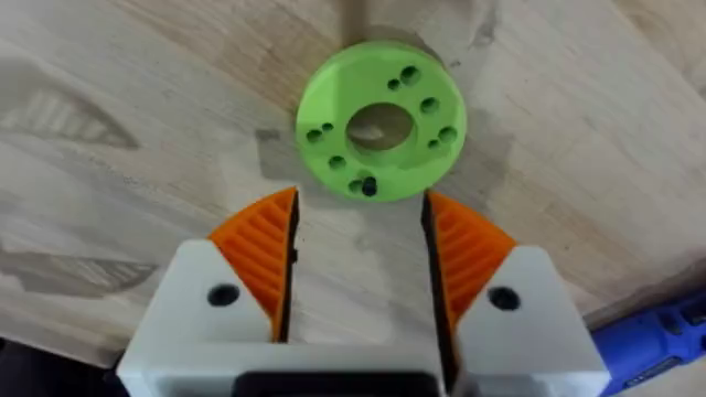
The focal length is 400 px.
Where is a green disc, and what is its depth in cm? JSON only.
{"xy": [381, 72], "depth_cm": 19.0}
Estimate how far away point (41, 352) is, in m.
0.35
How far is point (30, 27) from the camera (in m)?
0.19
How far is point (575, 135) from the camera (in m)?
0.23
